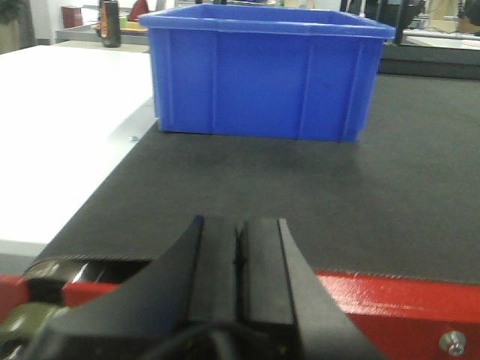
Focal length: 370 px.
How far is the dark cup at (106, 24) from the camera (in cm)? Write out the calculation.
True size ≈ 6.3 cm
Opposite edges: (99, 24), (119, 24)
Size in the image = 119 - 99 = 20 px
Distance = focal length × true size / size in the image = 370 × 6.3 / 20 = 116.5 cm
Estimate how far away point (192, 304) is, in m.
0.08
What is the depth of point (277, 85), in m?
0.53
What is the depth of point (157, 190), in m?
0.42
